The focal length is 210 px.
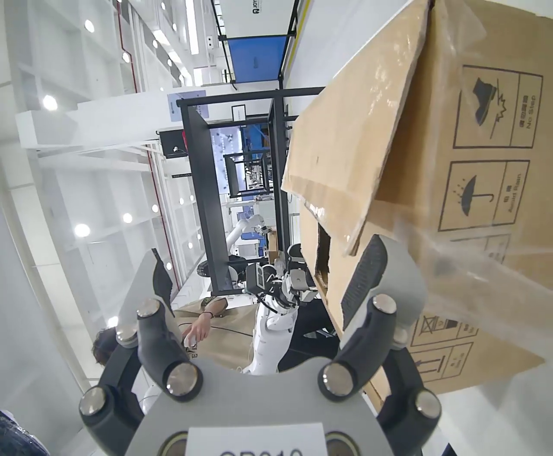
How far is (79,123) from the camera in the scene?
318.4cm

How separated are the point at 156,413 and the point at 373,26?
1779 mm

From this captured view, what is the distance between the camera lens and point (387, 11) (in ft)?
3.233

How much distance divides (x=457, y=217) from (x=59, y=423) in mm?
4922

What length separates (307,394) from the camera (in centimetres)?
5.5

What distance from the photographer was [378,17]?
1072mm

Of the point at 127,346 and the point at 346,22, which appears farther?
the point at 346,22

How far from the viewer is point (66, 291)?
3.082 m

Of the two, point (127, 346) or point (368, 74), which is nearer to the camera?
point (127, 346)

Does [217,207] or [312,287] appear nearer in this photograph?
[312,287]

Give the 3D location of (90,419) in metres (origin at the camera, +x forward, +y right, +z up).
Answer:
(0.055, -0.053, -0.056)

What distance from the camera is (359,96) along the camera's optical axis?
13.1 centimetres

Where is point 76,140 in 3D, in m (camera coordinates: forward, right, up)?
(3.276, -3.284, 1.480)

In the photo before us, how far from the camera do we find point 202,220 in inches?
32.12

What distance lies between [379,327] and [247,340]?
40.96 inches

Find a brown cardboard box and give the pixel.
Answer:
(484, 143)

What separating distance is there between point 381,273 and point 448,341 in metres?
0.120

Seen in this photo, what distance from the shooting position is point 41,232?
2.909 m
